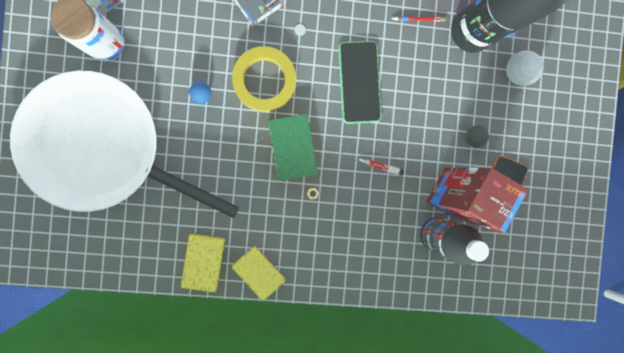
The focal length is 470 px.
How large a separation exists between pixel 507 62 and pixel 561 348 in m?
1.250

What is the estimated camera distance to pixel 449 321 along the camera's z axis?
128.1 cm

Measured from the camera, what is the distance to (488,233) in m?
0.922

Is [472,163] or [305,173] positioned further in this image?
[472,163]

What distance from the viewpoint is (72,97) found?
84.3 centimetres

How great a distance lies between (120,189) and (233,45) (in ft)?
1.087

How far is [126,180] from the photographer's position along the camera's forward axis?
2.803 feet

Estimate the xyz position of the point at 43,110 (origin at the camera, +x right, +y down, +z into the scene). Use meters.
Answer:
(-0.473, -0.116, 0.831)

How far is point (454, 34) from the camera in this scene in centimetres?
89.4

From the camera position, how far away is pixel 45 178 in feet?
2.723

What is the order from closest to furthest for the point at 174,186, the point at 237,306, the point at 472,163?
the point at 174,186
the point at 472,163
the point at 237,306

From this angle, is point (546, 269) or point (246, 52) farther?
point (546, 269)

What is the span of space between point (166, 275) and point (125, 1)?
1.651ft

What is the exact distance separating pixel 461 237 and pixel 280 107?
391 mm

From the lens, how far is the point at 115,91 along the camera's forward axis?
0.837m

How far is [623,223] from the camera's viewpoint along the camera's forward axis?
1.704m

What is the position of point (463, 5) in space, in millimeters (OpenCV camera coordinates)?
(290, -329, 908)
